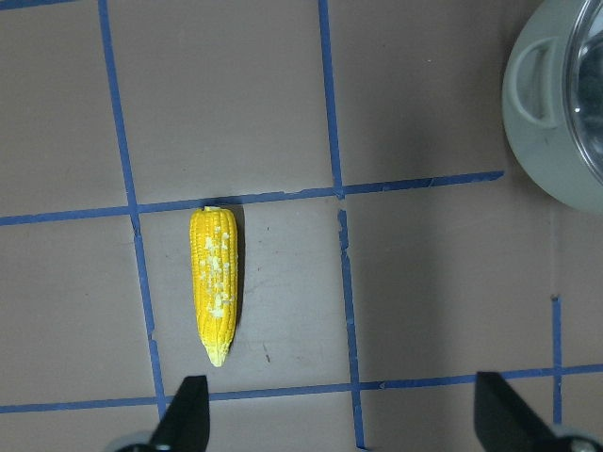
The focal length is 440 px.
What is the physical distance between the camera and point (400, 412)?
530mm

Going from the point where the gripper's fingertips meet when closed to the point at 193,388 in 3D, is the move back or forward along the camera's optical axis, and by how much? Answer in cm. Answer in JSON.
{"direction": "back", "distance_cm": 2.5}

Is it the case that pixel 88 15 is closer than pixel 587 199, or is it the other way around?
pixel 587 199

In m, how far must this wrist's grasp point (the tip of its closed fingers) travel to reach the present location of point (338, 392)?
0.396

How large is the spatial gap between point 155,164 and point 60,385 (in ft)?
0.989

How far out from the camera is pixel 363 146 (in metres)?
0.485

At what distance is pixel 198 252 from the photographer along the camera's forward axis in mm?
463

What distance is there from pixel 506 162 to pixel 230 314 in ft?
1.143

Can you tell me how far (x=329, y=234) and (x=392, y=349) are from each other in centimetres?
15.9

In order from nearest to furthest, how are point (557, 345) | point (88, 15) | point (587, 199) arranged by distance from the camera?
1. point (587, 199)
2. point (88, 15)
3. point (557, 345)

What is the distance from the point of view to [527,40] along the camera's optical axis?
0.400m

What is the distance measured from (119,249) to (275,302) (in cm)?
19.3

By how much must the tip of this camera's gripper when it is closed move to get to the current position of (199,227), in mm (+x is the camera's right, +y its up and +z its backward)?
(-123, 58, -300)

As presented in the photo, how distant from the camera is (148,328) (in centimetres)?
52.5

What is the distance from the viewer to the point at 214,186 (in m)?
0.497

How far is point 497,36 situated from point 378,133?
0.159 metres

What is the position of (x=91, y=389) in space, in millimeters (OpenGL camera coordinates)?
(-262, -199, -538)

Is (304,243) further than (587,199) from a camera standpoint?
Yes

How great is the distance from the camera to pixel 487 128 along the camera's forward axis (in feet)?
1.568

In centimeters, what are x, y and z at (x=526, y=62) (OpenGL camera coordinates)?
(18.8, 14.0, -36.9)

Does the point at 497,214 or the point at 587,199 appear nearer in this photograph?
the point at 587,199

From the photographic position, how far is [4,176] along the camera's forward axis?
1.644 feet

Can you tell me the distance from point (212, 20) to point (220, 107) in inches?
3.62

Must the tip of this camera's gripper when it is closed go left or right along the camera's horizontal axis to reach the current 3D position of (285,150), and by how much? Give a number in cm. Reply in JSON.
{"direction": "left", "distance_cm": 3.3}

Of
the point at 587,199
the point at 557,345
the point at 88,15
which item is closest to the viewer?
the point at 587,199

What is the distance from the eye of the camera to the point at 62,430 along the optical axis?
1.794 feet

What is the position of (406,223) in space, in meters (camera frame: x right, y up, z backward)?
(0.116, 0.005, -0.496)
